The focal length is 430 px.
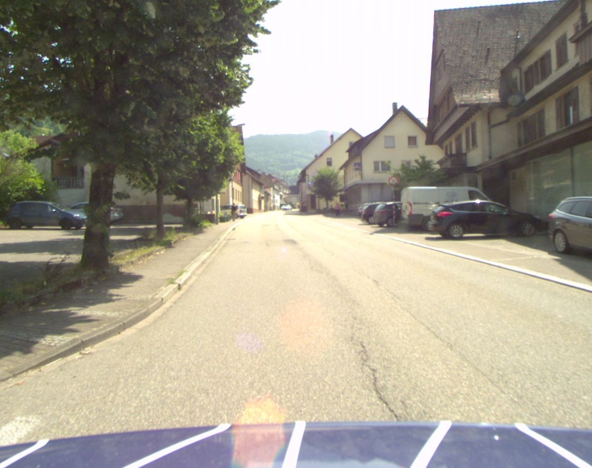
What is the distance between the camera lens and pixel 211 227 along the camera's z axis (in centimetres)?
2742

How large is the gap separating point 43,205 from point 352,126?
52.4 metres

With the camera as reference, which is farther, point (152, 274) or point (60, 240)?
point (60, 240)

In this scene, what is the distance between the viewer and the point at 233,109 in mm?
10761

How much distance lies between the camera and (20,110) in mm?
7382

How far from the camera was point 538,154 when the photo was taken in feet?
54.3

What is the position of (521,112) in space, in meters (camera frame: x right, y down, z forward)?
(12.15, -6.55, 22.53)

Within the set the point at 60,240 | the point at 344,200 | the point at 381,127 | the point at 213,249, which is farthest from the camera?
the point at 344,200

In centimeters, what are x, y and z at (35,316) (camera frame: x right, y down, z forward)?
(-370, 116, 624)

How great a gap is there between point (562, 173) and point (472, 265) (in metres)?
10.8

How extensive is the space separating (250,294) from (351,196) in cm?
4959

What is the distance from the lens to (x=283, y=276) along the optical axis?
32.3ft

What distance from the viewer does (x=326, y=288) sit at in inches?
328

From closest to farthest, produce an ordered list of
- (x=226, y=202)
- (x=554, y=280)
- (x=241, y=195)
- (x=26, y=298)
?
1. (x=26, y=298)
2. (x=554, y=280)
3. (x=226, y=202)
4. (x=241, y=195)

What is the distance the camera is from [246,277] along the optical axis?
1000cm

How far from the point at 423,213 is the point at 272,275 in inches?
514

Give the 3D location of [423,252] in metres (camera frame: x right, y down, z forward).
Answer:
(4.12, 0.57, 13.77)

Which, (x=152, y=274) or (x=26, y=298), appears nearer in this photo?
(x=26, y=298)

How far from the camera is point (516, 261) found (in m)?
10.8

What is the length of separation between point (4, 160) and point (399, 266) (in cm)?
2056

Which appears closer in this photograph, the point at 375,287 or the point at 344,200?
the point at 375,287

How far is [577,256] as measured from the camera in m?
11.2

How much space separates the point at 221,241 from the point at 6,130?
10.0 metres
